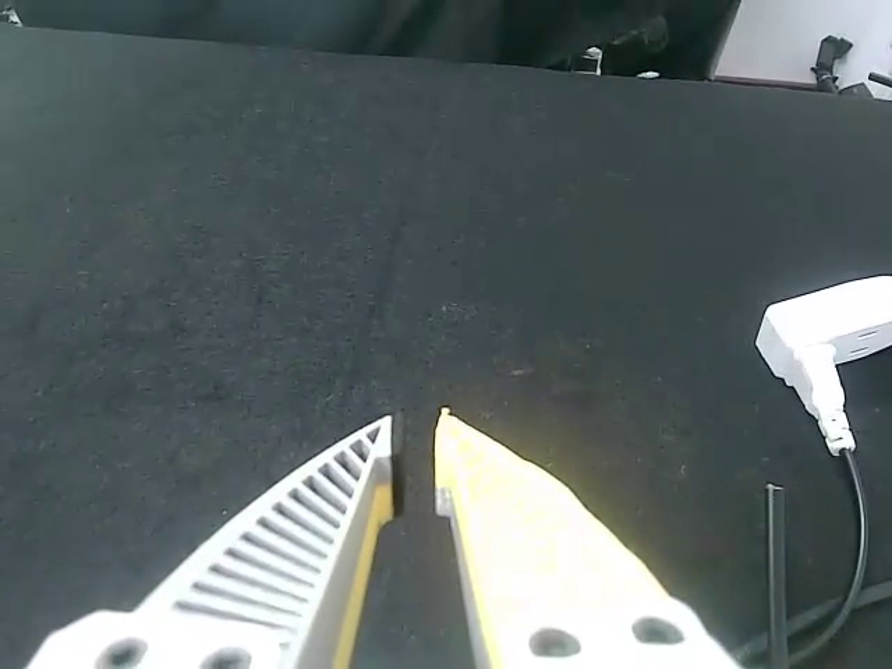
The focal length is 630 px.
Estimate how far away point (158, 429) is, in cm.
23.7
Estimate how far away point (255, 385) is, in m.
0.250
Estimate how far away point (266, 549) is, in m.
0.097
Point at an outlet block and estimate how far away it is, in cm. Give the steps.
Location: (832, 329)
Edge pixels: (818, 292), (839, 363)
Size in the image = √((839 − 818)² + (363 − 292)²) = 74 px
Physical size ≈ 2.9 cm
Depth = focal length × physical size / size in the image = 630 × 2.9 / 74 = 24.7 cm
